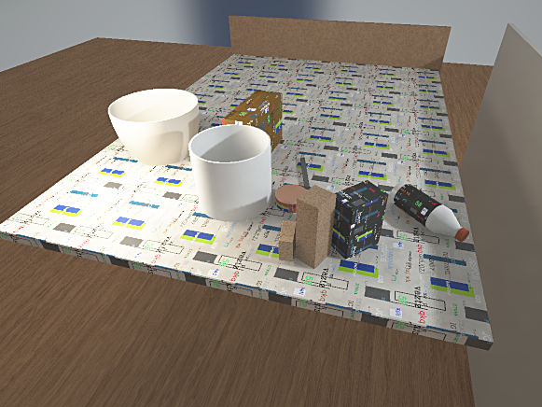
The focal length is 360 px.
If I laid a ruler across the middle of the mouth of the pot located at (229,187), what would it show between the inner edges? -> around 185 mm
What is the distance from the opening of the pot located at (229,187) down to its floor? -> around 164 mm
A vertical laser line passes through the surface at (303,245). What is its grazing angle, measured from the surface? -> around 0 degrees
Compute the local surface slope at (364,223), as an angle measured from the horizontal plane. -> around 90 degrees
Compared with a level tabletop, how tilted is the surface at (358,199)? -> around 0 degrees
